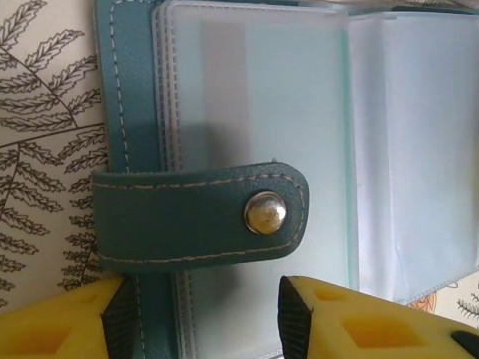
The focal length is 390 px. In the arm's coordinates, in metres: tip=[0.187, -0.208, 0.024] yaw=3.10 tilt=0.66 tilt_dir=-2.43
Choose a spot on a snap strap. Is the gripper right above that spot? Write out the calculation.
Snap strap: at (197, 216)
Where the gripper would land: (200, 289)
Offset right in the image ≈ -0.008 m
Offset up in the image ≈ 0.022 m
Image right, in the arm's axes = (cos(yaw), sin(yaw)) = (cos(3.10), sin(3.10)) = (-0.999, 0.042)
Image up, in the arm's axes = (-sin(yaw), cos(yaw)) = (-0.042, -0.999)
Move = offset right · image right + offset up · image up = -0.008 · (-0.999, 0.042) + 0.022 · (-0.042, -0.999) = (0.007, -0.022) m
Goal = tip + move = (0.187, -0.208) + (0.007, -0.022) = (0.194, -0.230) m
Distance to move = √(0.007² + (-0.022)²) = 0.023 m
Lined up (within 0.02 m)? 0.023 ≥ 0.02, so no
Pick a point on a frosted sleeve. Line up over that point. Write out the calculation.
Frosted sleeve: at (257, 111)
Where the gripper would land: (200, 289)
Offset right in the image ≈ 0.015 m
Offset up in the image ≈ 0.045 m
Image right, in the arm's axes = (cos(yaw), sin(yaw)) = (cos(3.10), sin(3.10)) = (-0.999, 0.042)
Image up, in the arm's axes = (-sin(yaw), cos(yaw)) = (-0.042, -0.999)
Move = offset right · image right + offset up · image up = 0.015 · (-0.999, 0.042) + 0.045 · (-0.042, -0.999) = (-0.017, -0.044) m
Goal = tip + move = (0.187, -0.208) + (-0.017, -0.044) = (0.170, -0.252) m
Distance to move = √((-0.017)² + (-0.044)²) = 0.047 m
Lined up before the move (within 0.02 m)? 0.047 ≥ 0.02, so no
